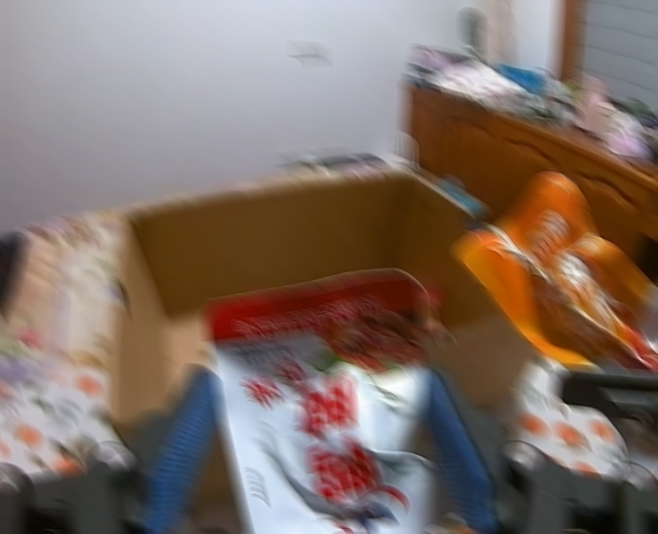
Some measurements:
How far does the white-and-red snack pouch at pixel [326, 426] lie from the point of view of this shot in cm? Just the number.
10.5
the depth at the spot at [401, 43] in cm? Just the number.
199.0
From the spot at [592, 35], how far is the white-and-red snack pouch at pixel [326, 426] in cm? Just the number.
210.1
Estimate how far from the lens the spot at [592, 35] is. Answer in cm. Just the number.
136.6
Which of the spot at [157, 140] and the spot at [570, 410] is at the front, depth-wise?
spot at [570, 410]
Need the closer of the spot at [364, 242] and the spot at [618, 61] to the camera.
spot at [364, 242]
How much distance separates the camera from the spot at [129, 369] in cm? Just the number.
22.1
